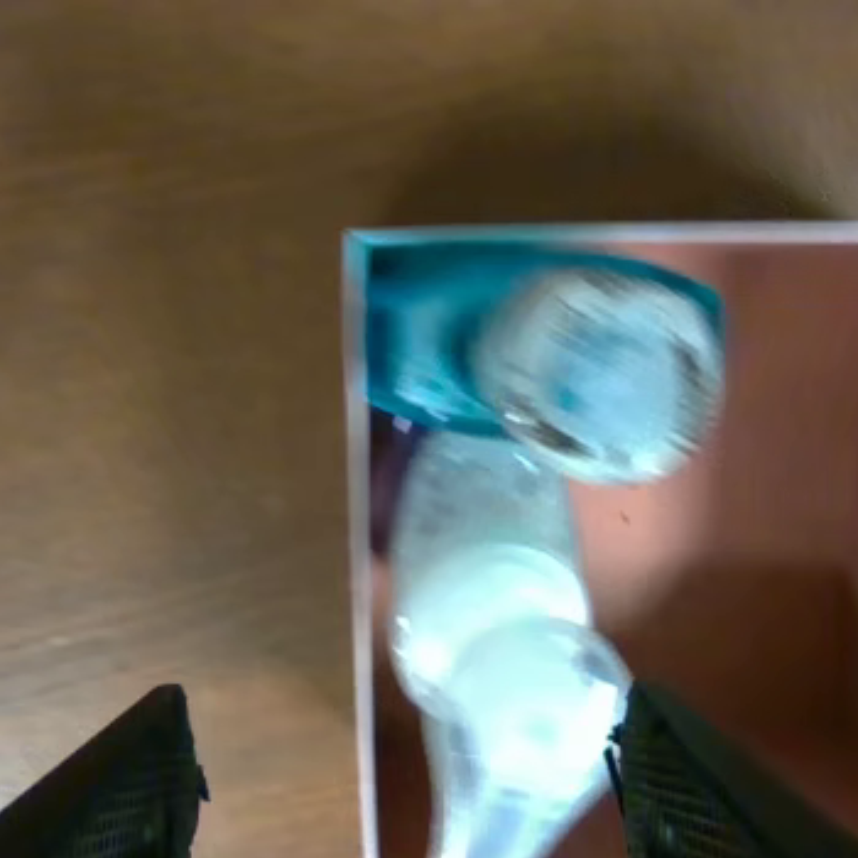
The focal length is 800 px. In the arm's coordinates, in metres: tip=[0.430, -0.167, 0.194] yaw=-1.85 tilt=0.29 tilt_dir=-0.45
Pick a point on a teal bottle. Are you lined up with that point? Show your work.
Teal bottle: at (437, 319)
Spot straight below the gripper: (381, 442)
Gap right in the image: about 0.008 m
Gap up in the image: about 0.047 m
Image right, in the arm's axes = (cos(yaw), sin(yaw)) = (cos(-1.85), sin(-1.85)) = (-0.276, -0.961)
Image up, in the arm's axes = (-sin(yaw), cos(yaw)) = (0.961, -0.276)
Move = gap right * image right + gap up * image up = 0.008 * (-0.276, -0.961) + 0.047 * (0.961, -0.276) = (0.043, -0.021) m
Goal = tip + move = (0.430, -0.167) + (0.043, -0.021) = (0.473, -0.188) m
Length of the move = sqrt(0.043^2 + (-0.021)^2) = 0.048 m
Lined up (within 0.02 m)? 0.048 >= 0.02, so no
